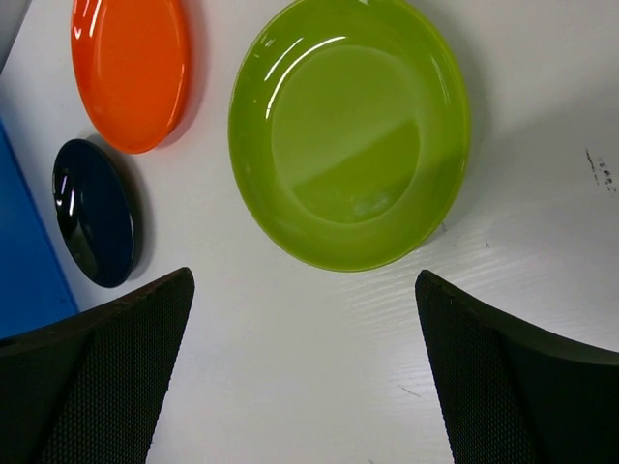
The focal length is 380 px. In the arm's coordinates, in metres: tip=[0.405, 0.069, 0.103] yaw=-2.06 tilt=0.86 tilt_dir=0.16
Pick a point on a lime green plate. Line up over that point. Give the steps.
Lime green plate: pixel (349, 134)
Spot straight below the gripper: (385, 240)
Offset right in the image ~ -0.026 m
Offset up in the image ~ 0.056 m
Image right, in the arm's axes = (cos(yaw), sin(yaw)) = (cos(-2.06), sin(-2.06)) = (-0.470, -0.883)
Image up, in the arm's axes = (-sin(yaw), cos(yaw)) = (0.883, -0.470)
Move = offset right * image right + offset up * image up = -0.026 * (-0.470, -0.883) + 0.056 * (0.883, -0.470) = (0.062, -0.003) m
Goal = tip + move = (0.405, 0.069) + (0.062, -0.003) = (0.467, 0.066) m
Length of the move = sqrt(0.062**2 + (-0.003)**2) = 0.062 m
Lined up to begin with (within 0.02 m)? 0.062 >= 0.02, so no
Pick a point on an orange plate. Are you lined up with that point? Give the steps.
Orange plate: pixel (130, 43)
Spot straight below the gripper: (385, 240)
Offset right in the image ~ -0.225 m
Offset up in the image ~ 0.129 m
Image right, in the arm's axes = (cos(yaw), sin(yaw)) = (cos(-2.06), sin(-2.06)) = (-0.470, -0.883)
Image up, in the arm's axes = (-sin(yaw), cos(yaw)) = (0.883, -0.470)
Move = offset right * image right + offset up * image up = -0.225 * (-0.470, -0.883) + 0.129 * (0.883, -0.470) = (0.220, 0.138) m
Goal = tip + move = (0.405, 0.069) + (0.220, 0.138) = (0.625, 0.207) m
Length of the move = sqrt(0.220**2 + 0.138**2) = 0.260 m
Lined up (within 0.02 m)? 0.260 >= 0.02, so no
